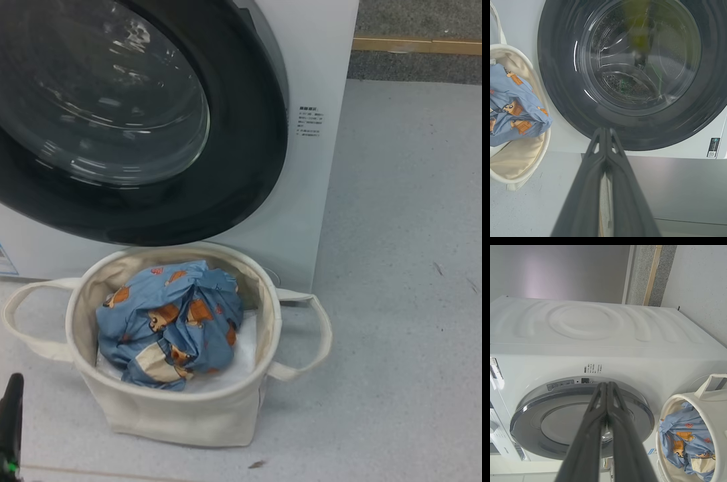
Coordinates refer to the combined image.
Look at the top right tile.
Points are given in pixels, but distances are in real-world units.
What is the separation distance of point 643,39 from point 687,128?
0.828 ft

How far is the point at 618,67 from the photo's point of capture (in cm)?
44.8

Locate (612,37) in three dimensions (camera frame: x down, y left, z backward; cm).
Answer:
(-21.3, -1.1, -41.7)

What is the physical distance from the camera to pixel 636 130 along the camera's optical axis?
0.44m

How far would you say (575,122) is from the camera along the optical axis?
453mm

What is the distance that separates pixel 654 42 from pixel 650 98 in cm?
14.3

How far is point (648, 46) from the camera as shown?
0.41 metres

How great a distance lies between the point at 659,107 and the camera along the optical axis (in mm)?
426

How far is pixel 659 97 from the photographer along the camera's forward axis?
1.397 feet

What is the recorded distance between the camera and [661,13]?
366 millimetres

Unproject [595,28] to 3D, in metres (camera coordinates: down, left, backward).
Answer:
(-0.227, 0.032, -0.399)

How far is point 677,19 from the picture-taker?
362 millimetres

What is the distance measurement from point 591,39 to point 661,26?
0.18m

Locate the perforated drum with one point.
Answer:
[630, 85]

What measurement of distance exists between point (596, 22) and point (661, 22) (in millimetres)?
158
